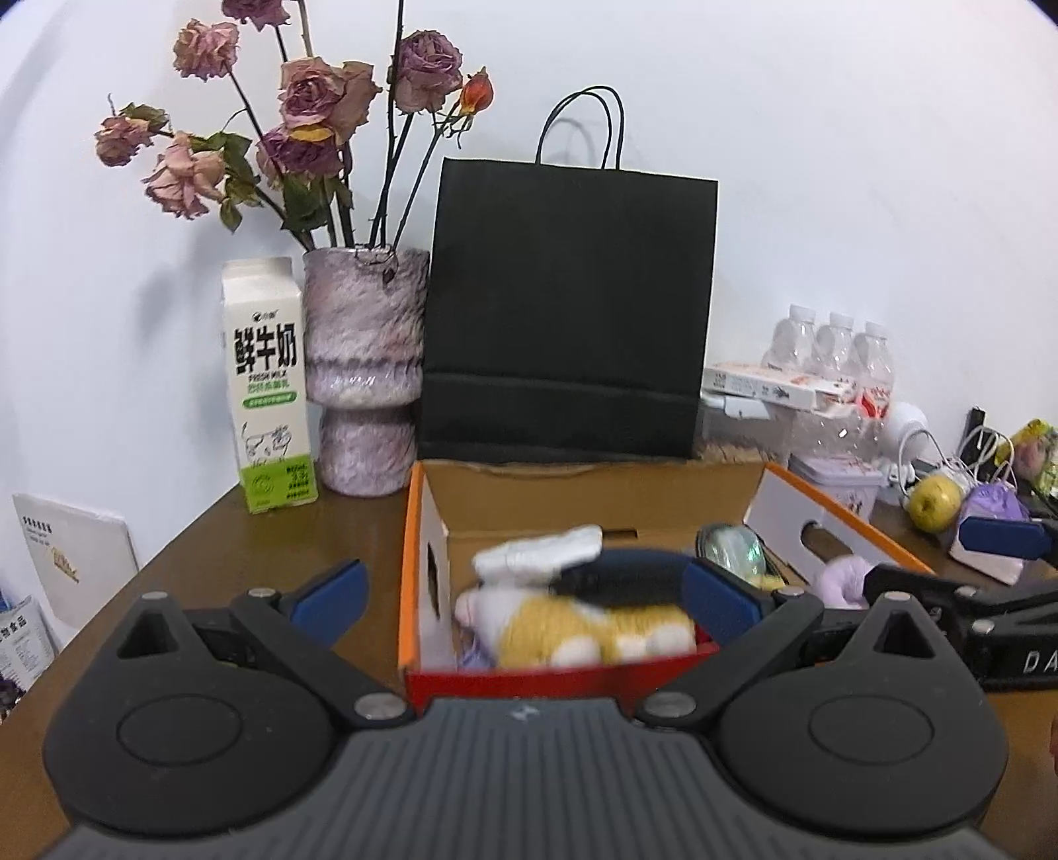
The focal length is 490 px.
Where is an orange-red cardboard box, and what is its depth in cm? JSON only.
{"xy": [464, 509], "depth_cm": 40.0}
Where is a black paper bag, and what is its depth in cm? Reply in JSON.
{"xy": [570, 282], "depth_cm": 41.6}
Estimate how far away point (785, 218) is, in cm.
48.9
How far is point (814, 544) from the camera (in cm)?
35.9
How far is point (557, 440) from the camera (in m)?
0.46
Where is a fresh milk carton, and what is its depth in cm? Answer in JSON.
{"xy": [262, 297], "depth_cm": 37.4}
